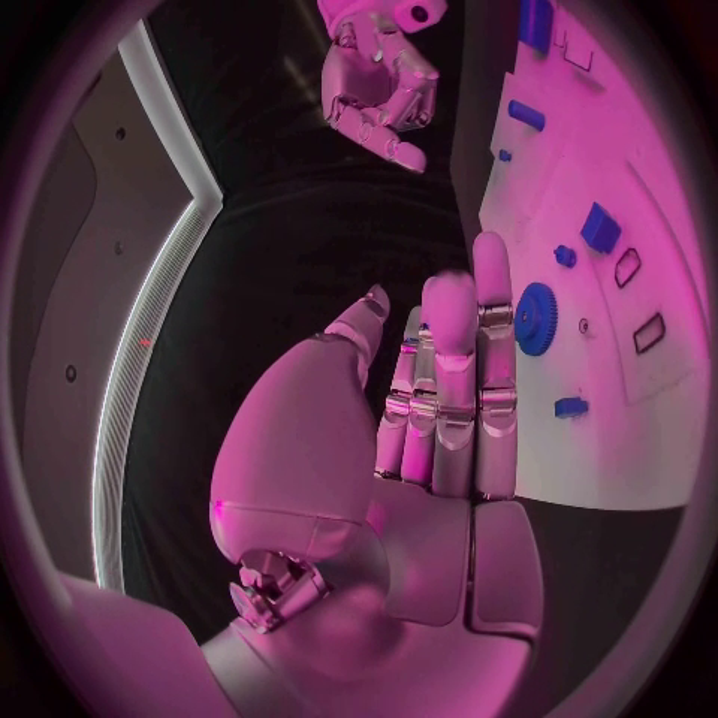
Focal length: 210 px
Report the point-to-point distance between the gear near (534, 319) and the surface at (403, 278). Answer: It's about 614 millimetres.
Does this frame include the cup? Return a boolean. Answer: false
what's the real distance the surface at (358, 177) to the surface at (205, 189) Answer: 1260 millimetres
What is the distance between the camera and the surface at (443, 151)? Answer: Approximately 909 millimetres.
